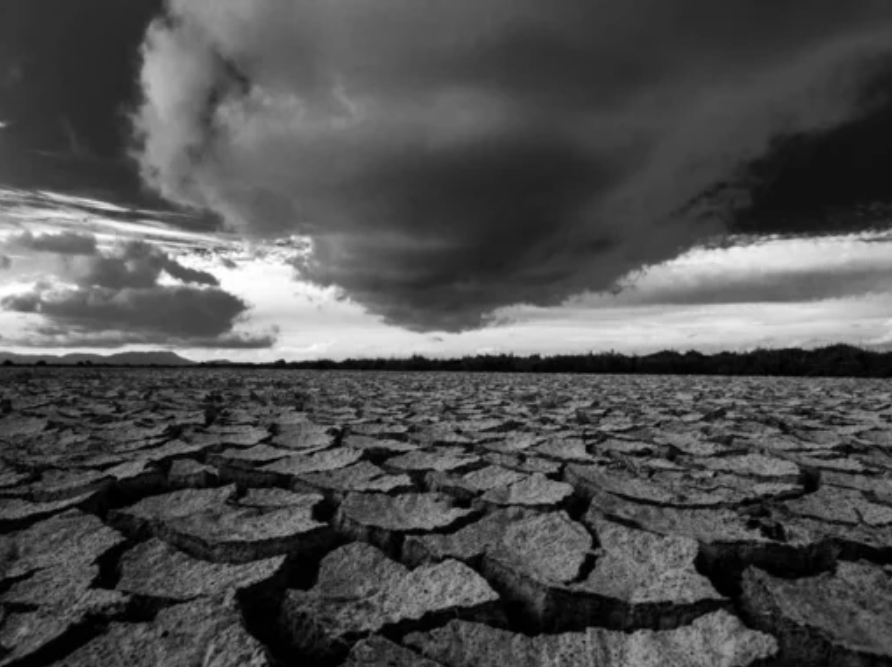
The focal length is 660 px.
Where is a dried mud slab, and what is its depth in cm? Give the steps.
Position in the image: (598, 575)
Opposite edges: (482, 561), (726, 601)
Span in pixels = sqrt((726 - 482)^2 + (601 - 561)^2) = 247 px
True span ≈ 26.4 cm
Depth = focal length * true span / span in pixels = 660 * 26.4 / 247 = 70.5 cm
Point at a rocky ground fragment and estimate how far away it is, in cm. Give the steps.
Position in the image: (379, 599)
Opposite edges: (283, 611), (489, 587)
Span in pixels = sqrt((489 - 283)^2 + (611 - 587)^2) = 207 px
True span ≈ 20.7 cm
Depth = focal length * true span / span in pixels = 660 * 20.7 / 207 = 66.0 cm
